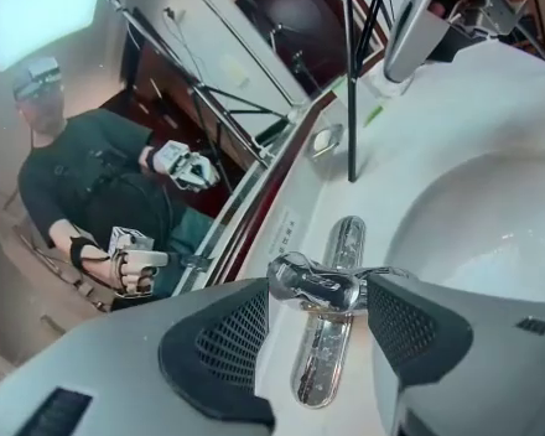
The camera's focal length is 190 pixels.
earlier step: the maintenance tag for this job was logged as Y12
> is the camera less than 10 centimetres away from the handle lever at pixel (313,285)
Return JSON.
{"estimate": false}
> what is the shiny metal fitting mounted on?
a white sink
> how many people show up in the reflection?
just one
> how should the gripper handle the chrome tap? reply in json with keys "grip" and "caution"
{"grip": "hold it gently but firmly between both pads", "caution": "move it slowly and don't force it, since smooth metal can slip"}
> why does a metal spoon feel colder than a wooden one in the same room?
metal conducts heat away from your hand faster than wood does.
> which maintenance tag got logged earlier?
the maintenance tag logged earlier was Y12.
